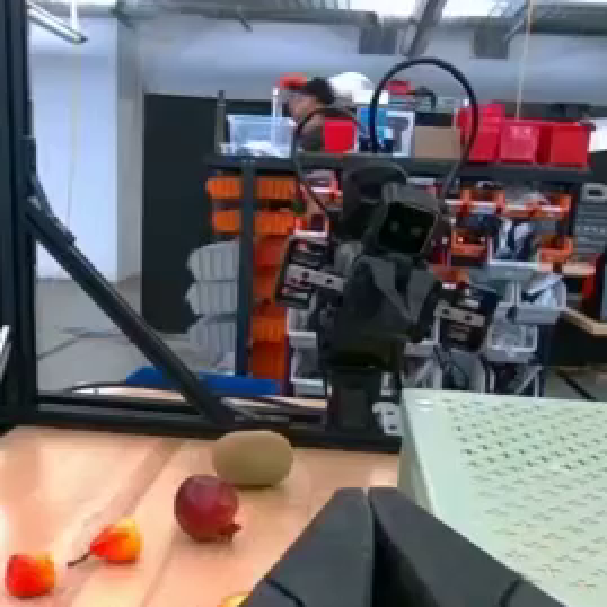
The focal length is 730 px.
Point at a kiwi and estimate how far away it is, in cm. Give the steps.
Position in the image: (251, 452)
Edge pixels: (213, 459), (292, 459)
Size in the image = 292 - 213 = 79 px
Physical size ≈ 7.0 cm
Depth = focal length * physical size / size in the image = 730 * 7.0 / 79 = 64.7 cm
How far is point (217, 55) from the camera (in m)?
4.888
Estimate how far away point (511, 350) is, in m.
2.326
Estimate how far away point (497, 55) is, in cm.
480.2
